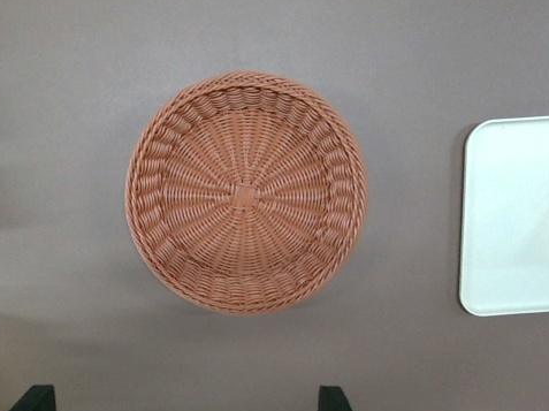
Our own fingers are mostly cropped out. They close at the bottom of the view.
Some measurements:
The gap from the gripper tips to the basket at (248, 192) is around 0.44 metres.
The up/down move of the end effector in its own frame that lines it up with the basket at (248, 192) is 0.06 metres up.
